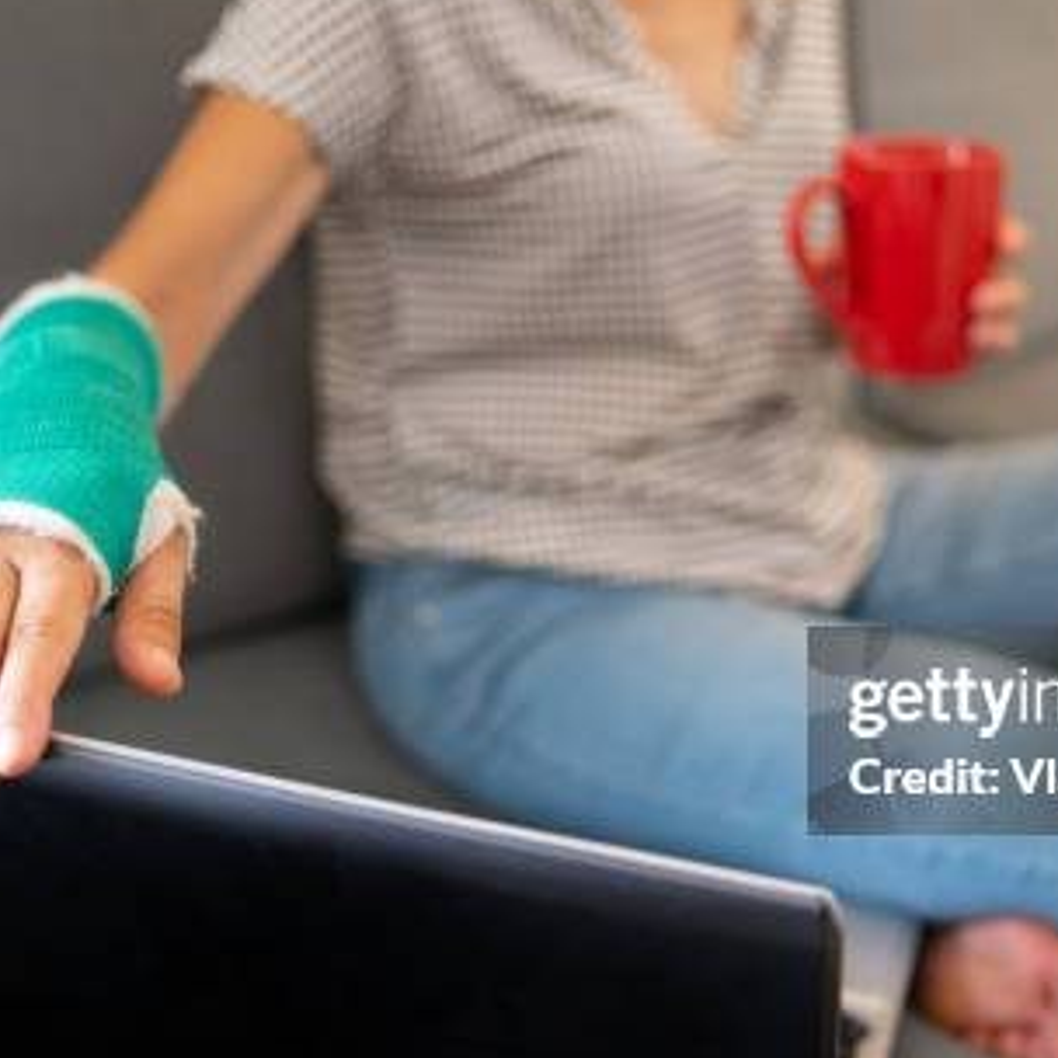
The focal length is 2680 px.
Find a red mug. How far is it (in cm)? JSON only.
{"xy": [906, 248], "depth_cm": 122.4}
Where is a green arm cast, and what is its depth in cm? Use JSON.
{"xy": [57, 436], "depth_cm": 91.6}
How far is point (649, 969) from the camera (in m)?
0.822
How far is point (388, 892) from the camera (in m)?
0.830
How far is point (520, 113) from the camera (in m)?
1.219
